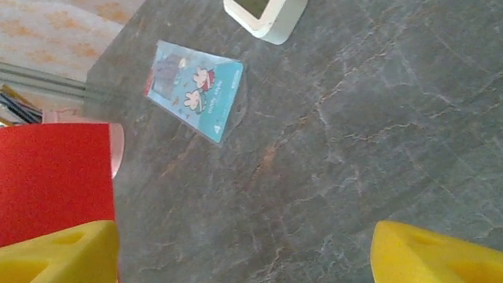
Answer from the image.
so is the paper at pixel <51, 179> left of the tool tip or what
yes

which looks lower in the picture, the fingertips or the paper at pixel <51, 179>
The fingertips.

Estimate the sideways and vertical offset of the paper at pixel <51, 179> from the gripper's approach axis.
Left: 12.2 cm, down: 7.1 cm.

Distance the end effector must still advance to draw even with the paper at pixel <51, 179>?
Approx. 11.4 cm.

